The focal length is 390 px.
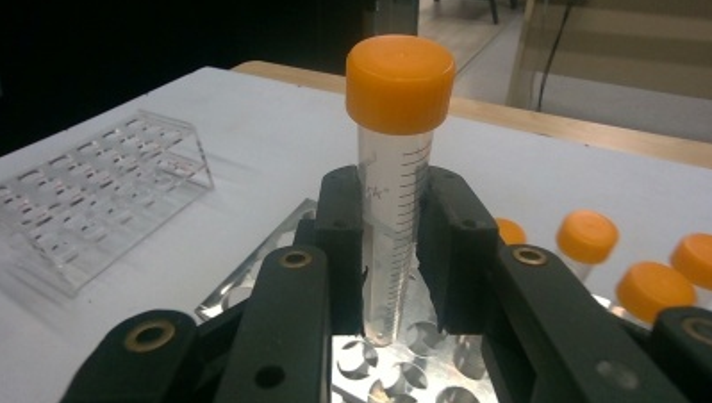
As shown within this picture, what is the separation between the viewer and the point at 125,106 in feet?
1.843

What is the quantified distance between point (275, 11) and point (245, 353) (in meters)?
1.497

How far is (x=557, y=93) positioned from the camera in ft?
6.636

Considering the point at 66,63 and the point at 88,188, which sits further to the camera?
the point at 66,63

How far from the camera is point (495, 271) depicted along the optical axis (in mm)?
76

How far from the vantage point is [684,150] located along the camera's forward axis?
17.82 inches

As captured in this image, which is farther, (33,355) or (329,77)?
(329,77)

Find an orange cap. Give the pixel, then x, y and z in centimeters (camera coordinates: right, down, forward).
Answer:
(398,90), at (0.8, -2.0, 7.0)

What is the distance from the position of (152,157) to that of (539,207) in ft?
1.141

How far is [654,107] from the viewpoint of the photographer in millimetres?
1915

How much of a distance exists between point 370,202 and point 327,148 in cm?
36.4

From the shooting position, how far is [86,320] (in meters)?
0.279

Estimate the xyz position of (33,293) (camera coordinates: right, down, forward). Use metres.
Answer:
(-0.250, 0.071, 0.301)

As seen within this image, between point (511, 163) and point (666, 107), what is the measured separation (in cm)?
208.8

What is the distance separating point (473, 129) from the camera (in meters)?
0.472

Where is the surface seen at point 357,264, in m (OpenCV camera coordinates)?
(0.000, 0.013, 0.080)

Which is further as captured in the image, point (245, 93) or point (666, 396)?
point (245, 93)

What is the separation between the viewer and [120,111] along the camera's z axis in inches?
21.67
